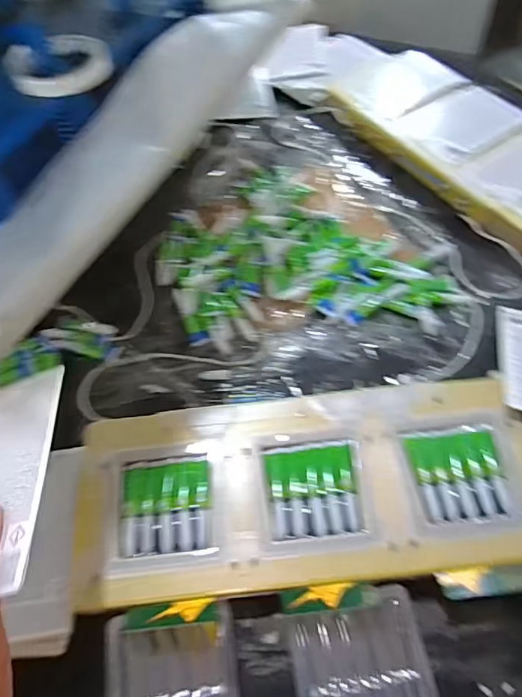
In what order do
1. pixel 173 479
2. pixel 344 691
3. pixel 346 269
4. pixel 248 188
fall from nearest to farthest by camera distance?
pixel 344 691, pixel 173 479, pixel 346 269, pixel 248 188

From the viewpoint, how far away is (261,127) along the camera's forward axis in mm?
782

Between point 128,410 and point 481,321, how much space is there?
0.411 metres

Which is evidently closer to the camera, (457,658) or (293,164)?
(457,658)

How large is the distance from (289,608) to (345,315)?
31.7cm

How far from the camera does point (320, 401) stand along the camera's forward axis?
49.4 cm

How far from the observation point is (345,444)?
469 millimetres

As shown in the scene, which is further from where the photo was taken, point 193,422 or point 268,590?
point 193,422

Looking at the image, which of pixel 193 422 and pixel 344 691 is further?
pixel 193 422

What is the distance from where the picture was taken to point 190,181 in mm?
732

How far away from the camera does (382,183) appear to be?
27.62 inches

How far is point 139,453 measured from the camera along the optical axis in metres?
0.475

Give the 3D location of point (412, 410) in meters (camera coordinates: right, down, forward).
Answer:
(0.148, 0.059, 0.479)

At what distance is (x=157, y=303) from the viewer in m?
0.608

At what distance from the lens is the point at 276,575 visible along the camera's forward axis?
416mm

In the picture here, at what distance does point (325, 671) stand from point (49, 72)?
1.961 ft

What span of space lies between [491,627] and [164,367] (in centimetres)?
39.7

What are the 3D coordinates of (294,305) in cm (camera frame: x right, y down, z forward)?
(4.0, -5.3, 58.5)

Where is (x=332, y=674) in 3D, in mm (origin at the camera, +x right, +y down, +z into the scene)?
(57, 257, 398)

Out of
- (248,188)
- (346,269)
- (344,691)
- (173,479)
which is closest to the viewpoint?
(344,691)

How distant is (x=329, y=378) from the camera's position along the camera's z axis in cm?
55.0

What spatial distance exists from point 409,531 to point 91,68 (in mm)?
535

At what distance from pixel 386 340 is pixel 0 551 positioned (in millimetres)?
426
